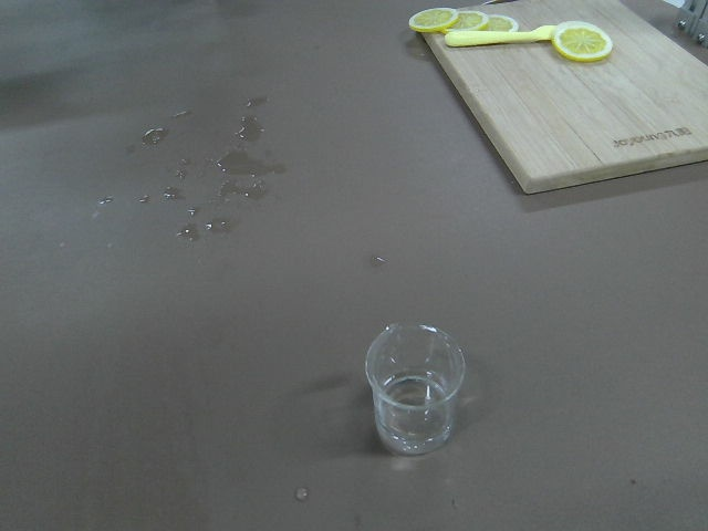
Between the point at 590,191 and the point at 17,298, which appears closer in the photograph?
the point at 17,298

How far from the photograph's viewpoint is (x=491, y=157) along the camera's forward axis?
0.460 meters

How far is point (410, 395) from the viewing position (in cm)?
30.9

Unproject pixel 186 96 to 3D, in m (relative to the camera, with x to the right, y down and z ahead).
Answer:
(-0.188, -0.186, 0.569)

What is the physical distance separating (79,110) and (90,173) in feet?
0.421

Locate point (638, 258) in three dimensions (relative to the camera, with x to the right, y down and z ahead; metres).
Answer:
(0.205, -0.004, 0.371)

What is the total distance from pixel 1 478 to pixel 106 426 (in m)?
0.061

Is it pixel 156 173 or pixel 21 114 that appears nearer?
pixel 156 173

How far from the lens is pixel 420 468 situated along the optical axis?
0.283 m

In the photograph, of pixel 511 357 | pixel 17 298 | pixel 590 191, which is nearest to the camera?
pixel 511 357

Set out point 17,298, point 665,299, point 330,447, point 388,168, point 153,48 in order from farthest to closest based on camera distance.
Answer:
point 153,48
point 388,168
point 17,298
point 665,299
point 330,447

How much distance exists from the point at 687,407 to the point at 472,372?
0.122 meters

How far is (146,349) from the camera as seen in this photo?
1.141 ft

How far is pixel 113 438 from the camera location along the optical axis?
12.06 inches

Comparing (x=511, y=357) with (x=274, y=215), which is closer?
(x=511, y=357)

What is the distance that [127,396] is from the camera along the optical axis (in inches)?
12.77

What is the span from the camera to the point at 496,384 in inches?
12.33

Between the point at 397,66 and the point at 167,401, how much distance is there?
0.436 m

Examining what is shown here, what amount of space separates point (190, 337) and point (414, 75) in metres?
0.379

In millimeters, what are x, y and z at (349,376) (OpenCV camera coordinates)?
(-4, 71, 324)

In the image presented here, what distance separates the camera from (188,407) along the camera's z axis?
0.316 metres

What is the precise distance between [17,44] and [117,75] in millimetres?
207

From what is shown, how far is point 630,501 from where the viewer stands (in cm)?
26.4
